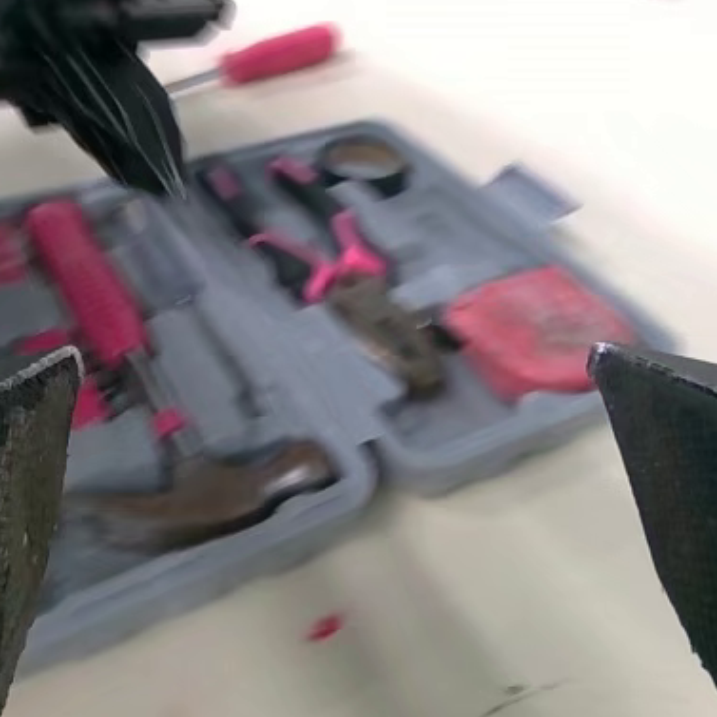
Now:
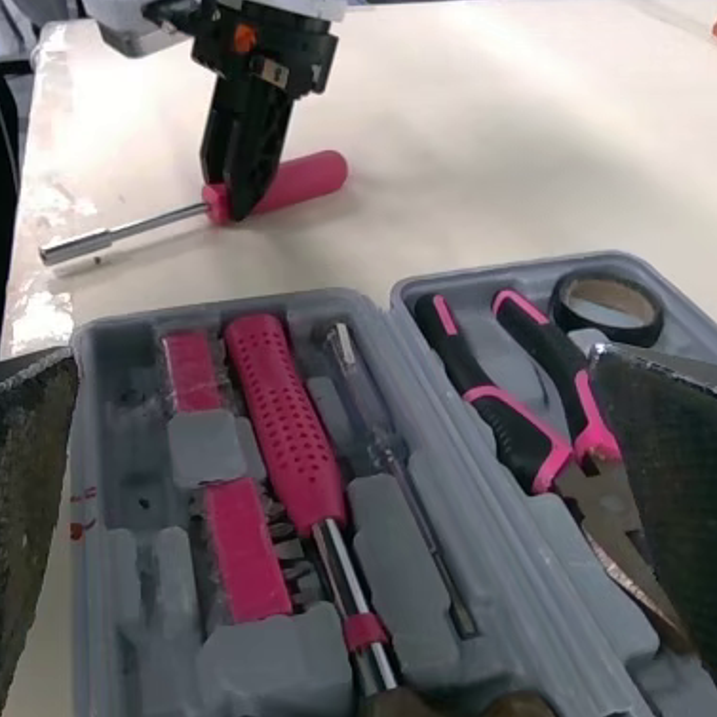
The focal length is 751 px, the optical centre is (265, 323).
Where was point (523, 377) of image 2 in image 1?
[292, 223]
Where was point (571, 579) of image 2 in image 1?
[333, 361]
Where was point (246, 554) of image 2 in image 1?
hidden
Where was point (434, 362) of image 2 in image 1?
[215, 222]
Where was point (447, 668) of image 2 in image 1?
[238, 437]
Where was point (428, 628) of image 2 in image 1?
[221, 412]
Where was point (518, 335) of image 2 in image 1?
[287, 193]
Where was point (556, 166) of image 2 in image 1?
[318, 60]
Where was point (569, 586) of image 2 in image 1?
[331, 365]
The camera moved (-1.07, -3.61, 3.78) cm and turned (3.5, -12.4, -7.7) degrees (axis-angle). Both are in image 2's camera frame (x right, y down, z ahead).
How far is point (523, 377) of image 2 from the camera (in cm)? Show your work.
In image 1: (292, 223)
Lens distortion: small
With the camera's turn undone = (292, 223) rotated by (-3.5, 12.4, 7.7) degrees = (468, 283)
Disparity in y = 283 − 377 = -94 px
Pixels from centre = 283 − 323 = -40 px
Depth = (focal length × move down − pixels from centre × move ahead) ÷ disparity = (751 × (-3.61) − (-40) × 3.78) ÷ (-94) = (-2711.11 − (-151.2)) ÷ (-94) = -2559.91 ÷ (-94) = 27.2 cm
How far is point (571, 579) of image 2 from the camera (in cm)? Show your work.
In image 1: (333, 361)
Lens distortion: small
With the camera's turn undone = (333, 361) rotated by (-3.5, 12.4, 7.7) degrees = (494, 430)
Disparity in y = 430 − 579 = -149 px
Pixels from centre = 430 − 323 = 107 px
Depth = (focal length × move down − pixels from centre × move ahead) ÷ disparity = (751 × (-3.61) − 107 × 3.78) ÷ (-149) = (-2711.11 − 404.46) ÷ (-149) = -3115.57 ÷ (-149) = 20.9 cm
